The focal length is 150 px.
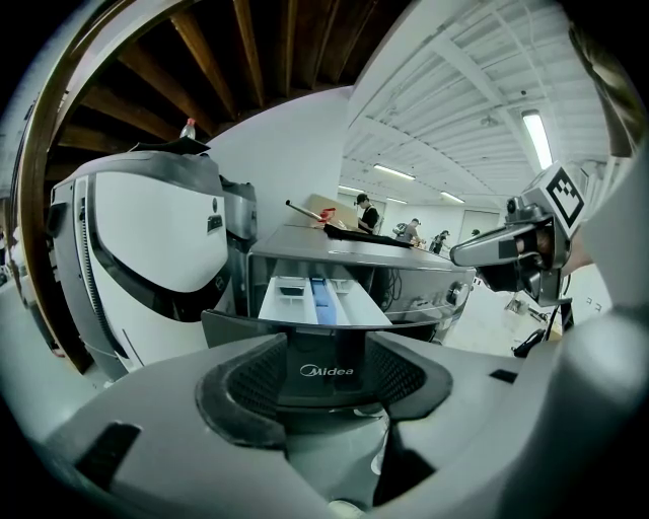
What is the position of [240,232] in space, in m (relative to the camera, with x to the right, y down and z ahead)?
(-0.585, -0.182, 0.968)

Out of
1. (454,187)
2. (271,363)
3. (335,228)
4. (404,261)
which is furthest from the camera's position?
(454,187)

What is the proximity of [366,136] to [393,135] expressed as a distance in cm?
48.1

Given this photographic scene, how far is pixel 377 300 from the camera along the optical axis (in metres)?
0.275

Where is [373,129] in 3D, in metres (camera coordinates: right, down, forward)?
(0.782, -2.128, 2.000)

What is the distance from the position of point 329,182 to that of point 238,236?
3.533 feet

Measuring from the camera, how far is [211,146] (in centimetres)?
105.9

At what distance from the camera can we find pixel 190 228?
33.2 cm

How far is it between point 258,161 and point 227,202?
0.680 metres

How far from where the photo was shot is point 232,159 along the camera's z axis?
1174 millimetres

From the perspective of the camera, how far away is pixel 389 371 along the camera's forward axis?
0.067 meters

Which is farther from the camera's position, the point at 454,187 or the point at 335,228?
the point at 454,187

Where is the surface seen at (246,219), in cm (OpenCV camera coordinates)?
(-56.2, -28.3, 100.3)

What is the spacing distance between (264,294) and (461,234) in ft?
19.368

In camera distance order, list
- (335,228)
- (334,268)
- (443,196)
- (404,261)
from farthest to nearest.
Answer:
(443,196)
(335,228)
(404,261)
(334,268)

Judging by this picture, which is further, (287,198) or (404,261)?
(287,198)

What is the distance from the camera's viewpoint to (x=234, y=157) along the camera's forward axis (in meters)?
1.173

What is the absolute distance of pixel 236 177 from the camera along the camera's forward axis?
125.0 cm

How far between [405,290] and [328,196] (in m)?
1.500

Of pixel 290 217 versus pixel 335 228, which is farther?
pixel 290 217

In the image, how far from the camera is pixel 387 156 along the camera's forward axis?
9.200ft

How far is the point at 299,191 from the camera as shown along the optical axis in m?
1.471

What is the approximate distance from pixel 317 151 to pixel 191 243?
4.973 ft
